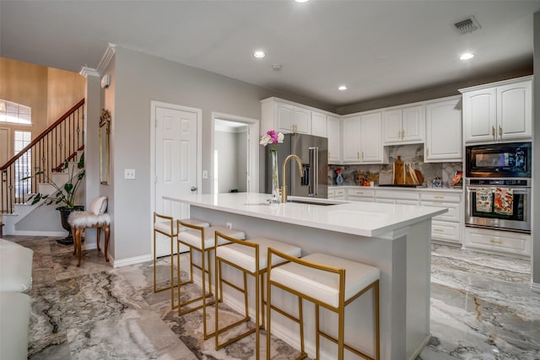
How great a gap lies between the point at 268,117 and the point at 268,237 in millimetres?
3022

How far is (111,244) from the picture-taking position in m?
3.46

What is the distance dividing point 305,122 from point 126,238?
139 inches

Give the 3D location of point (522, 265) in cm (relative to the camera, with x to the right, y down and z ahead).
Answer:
(319, 109, 341)

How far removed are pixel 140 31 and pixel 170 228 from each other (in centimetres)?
221

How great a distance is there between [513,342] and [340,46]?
3222mm

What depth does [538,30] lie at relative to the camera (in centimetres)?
262

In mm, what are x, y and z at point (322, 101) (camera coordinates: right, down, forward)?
(1154, -1718, 5902)

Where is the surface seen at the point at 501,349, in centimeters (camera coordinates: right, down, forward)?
(152, 111, 177)

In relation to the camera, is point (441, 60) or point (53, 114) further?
point (53, 114)

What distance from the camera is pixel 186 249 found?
148 inches

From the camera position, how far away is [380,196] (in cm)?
504

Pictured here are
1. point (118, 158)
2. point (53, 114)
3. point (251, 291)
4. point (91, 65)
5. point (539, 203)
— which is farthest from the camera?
point (53, 114)

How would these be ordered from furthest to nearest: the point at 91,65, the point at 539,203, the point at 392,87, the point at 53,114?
the point at 53,114, the point at 392,87, the point at 91,65, the point at 539,203

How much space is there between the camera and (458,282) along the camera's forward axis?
2.89m

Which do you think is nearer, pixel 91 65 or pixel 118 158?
pixel 118 158

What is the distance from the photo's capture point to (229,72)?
4.12 m

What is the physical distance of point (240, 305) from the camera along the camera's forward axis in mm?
2217

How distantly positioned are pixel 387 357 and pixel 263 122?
12.9ft

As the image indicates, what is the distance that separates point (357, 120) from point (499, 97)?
7.70 ft

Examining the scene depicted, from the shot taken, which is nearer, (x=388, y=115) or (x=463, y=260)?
(x=463, y=260)

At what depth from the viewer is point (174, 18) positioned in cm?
272

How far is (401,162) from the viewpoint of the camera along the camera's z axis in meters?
5.29
